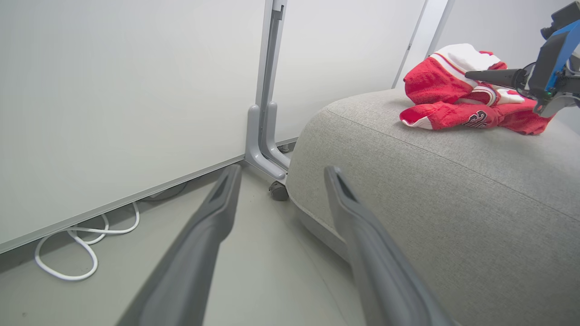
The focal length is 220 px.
Give an estimate of the distance between the caster at 278,191 and pixel 504,119.

That's roughly 54.0 centimetres.

What is the depth value of the caster at 278,191?

Close to 68.1 centimetres.

How far away does pixel 195,53 sit from the point where this was shot?

46.3 centimetres.

Let me know the depth of pixel 420,17.

123.8 centimetres or so.

I want to know how far pixel 480,150 is from the camera.

Looks like 31.1 centimetres.

Let me know the depth of pixel 373,174.

It's 36.0 centimetres away.

